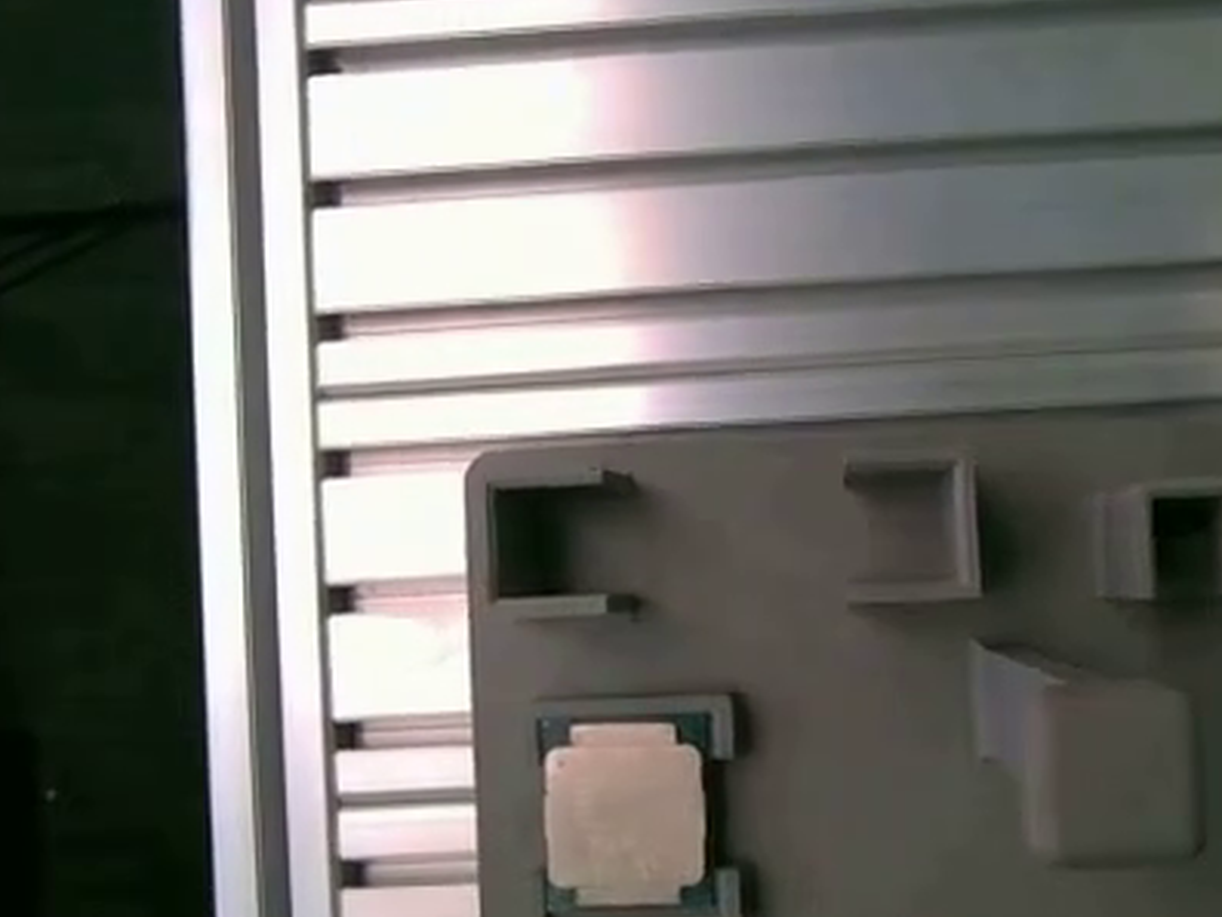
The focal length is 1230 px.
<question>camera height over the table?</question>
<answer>35 cm</answer>
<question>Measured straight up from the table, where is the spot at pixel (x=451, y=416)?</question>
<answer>0 cm</answer>
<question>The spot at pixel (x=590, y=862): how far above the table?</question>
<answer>2 cm</answer>
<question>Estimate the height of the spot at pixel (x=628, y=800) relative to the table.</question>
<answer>2 cm</answer>
